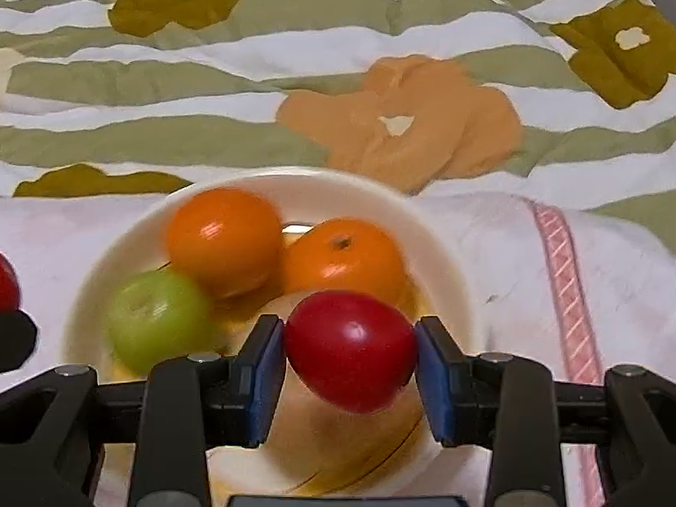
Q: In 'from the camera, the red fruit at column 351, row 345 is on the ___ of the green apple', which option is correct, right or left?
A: right
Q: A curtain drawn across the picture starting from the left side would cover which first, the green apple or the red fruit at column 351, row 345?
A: the green apple
